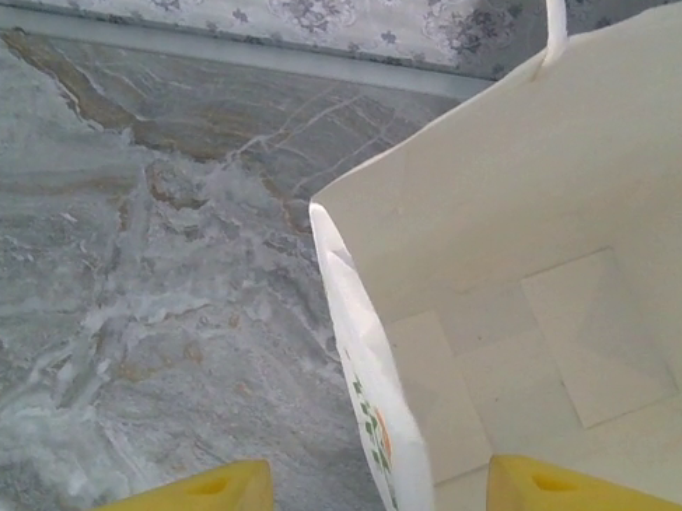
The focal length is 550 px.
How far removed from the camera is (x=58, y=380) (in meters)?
0.375

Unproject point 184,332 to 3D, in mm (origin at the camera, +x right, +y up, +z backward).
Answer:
(-107, -53, -381)

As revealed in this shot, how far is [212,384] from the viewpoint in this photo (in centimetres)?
37.0

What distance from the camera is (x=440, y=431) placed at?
321 millimetres

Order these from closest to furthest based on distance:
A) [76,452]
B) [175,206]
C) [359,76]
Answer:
1. [76,452]
2. [175,206]
3. [359,76]

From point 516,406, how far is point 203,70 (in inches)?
13.25

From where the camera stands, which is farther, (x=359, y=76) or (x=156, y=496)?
(x=359, y=76)

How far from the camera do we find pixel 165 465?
356 millimetres

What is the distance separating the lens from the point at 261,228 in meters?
0.400

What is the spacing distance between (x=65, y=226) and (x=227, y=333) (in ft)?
0.477

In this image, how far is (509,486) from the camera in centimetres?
7.6

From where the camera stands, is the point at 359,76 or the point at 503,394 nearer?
the point at 503,394

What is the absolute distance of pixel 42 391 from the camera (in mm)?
373

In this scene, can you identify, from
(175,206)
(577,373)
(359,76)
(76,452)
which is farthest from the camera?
(359,76)

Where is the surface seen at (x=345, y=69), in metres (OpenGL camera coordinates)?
(0.004, 0.146, -0.438)

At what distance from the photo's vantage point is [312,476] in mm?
350

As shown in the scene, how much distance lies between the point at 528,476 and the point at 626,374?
281 millimetres

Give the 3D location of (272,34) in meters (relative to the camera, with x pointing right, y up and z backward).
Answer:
(-0.054, 0.176, -0.448)

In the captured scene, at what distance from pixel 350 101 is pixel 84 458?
1.026 ft

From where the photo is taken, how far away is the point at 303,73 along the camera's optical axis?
0.438m

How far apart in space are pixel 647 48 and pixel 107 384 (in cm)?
36.0

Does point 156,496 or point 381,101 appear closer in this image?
point 156,496

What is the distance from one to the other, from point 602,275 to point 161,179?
311 millimetres
